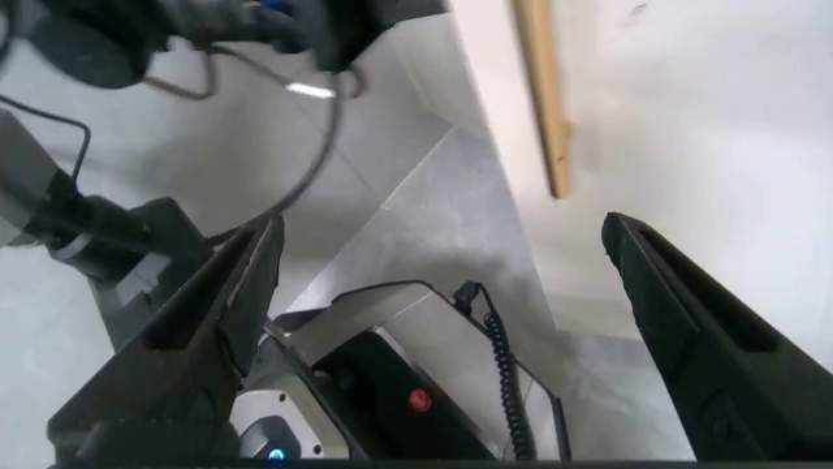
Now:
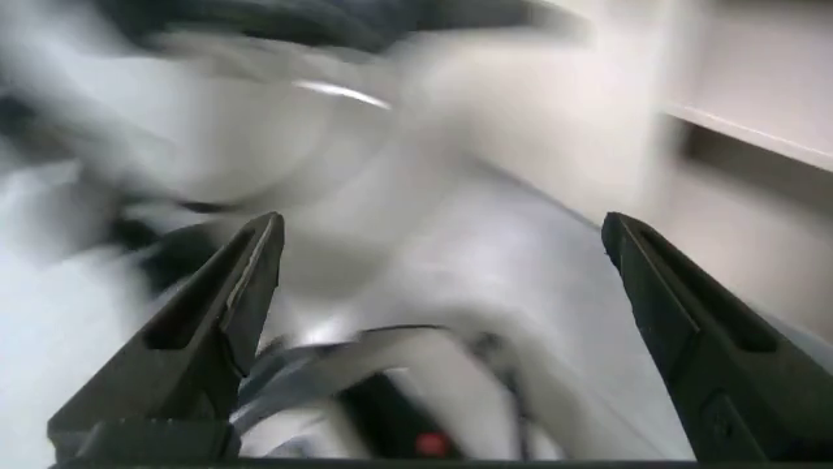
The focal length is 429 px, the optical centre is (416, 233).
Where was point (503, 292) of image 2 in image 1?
[486, 236]
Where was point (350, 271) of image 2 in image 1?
[328, 233]
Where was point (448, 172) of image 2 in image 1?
[416, 116]
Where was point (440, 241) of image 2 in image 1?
[419, 189]
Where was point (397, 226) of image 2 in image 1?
[370, 180]
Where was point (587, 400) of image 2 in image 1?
[577, 338]
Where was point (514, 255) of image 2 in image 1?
[496, 196]
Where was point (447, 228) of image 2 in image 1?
[425, 175]
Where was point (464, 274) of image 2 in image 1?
[446, 221]
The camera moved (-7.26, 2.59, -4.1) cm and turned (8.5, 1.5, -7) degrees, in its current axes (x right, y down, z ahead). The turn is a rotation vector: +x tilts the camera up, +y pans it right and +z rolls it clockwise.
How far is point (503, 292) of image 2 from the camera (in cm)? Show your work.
Same point in image 1: (486, 236)
Lens distortion: small
Without the rotation = (486, 236) rotated by (-8.5, -1.5, 7) degrees = (471, 308)
Shift in x = 471 − 503 = -32 px
Pixels from centre = 471 − 416 = 55 px
Depth = (focal length × move right − pixels from centre × move ahead) / shift = (429 × (-7.26) − 55 × (-4.1)) / (-32) = (-3114.54 − (-225.5)) / (-32) = -2889.04 / (-32) = 90.3 cm
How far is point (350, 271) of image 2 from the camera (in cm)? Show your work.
Same point in image 1: (328, 233)
Lens distortion: small
Without the rotation = (328, 233) rotated by (-8.5, -1.5, 7) degrees = (312, 285)
Shift in x = 312 − 350 = -38 px
Pixels from centre = 312 − 416 = -104 px
Depth = (focal length × move right − pixels from centre × move ahead) / shift = (429 × (-7.26) − (-104) × (-4.1)) / (-38) = (-3114.54 − 426.4) / (-38) = -3540.94 / (-38) = 93.2 cm
